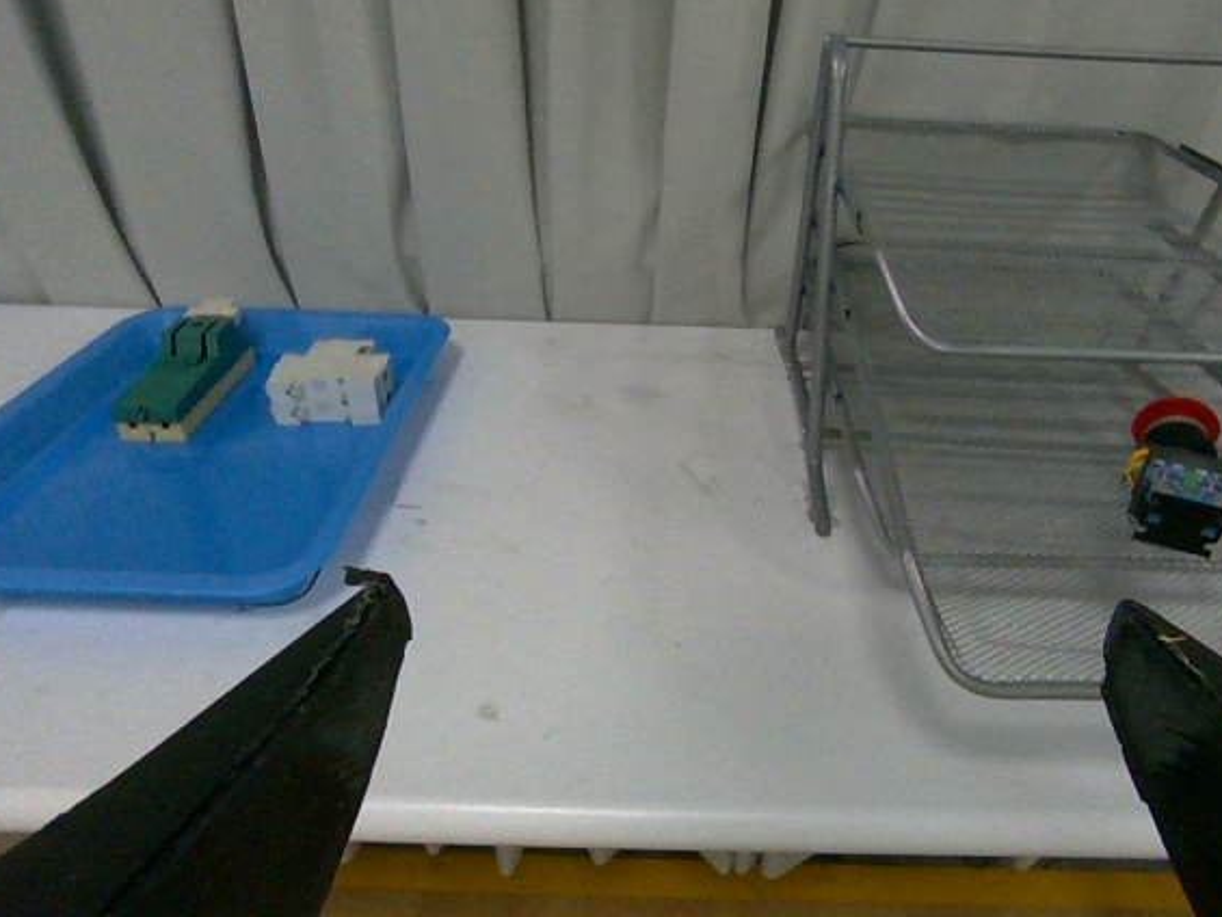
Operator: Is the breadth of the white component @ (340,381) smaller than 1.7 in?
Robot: no
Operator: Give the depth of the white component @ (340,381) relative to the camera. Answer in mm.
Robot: ~612 mm
